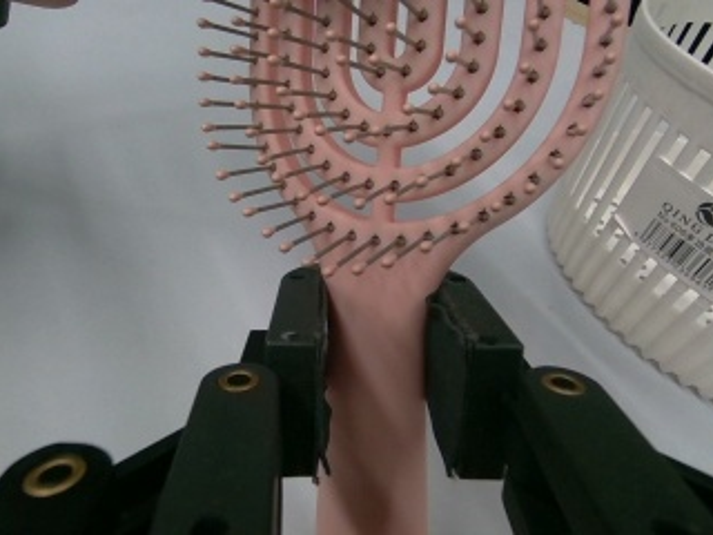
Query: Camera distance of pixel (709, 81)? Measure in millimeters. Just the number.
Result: 143
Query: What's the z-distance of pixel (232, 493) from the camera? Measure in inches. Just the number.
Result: 2
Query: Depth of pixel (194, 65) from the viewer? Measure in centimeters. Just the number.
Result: 32
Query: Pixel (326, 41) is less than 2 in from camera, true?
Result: nope
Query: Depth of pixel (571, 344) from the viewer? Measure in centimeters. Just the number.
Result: 20
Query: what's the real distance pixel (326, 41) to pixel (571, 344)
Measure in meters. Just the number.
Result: 0.16
